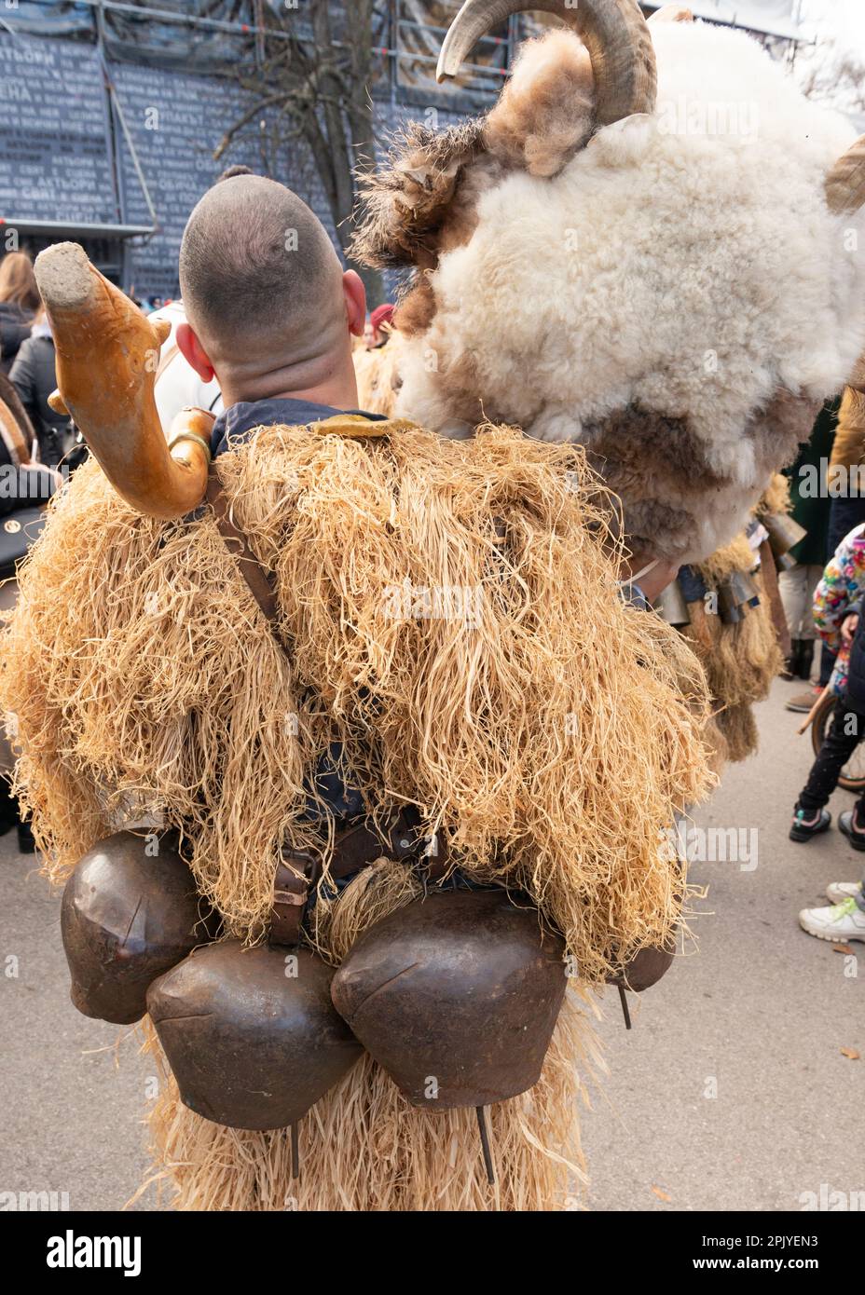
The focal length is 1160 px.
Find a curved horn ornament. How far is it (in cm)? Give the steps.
Pixel: (116, 386)
Opposite edges: (55, 246), (179, 515)
Size in pixels = sqrt((179 - 55)^2 + (515 - 246)^2) = 296 px
True size: about 28.5 cm
Depth = focal length * true size / size in pixels = 1160 * 28.5 / 296 = 111.7 cm
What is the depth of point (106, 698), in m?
1.344
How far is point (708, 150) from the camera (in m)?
1.283
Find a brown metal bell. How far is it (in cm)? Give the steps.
Pixel: (456, 996)
Opposite edges: (336, 1009), (565, 986)
Size in pixels = sqrt((565 - 336)^2 + (1009 - 986)^2) = 230 px
True size: about 25.1 cm
Depth = focal length * true size / size in pixels = 1160 * 25.1 / 230 = 126.6 cm
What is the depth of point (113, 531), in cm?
136.2
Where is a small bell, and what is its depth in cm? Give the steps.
Pixel: (127, 925)
Opposite edges: (102, 1018), (163, 837)
Size in pixels = sqrt((163 - 102)^2 + (1018 - 837)^2) = 191 px
True size: about 22.8 cm
Depth = focal length * true size / size in pixels = 1160 * 22.8 / 191 = 138.5 cm
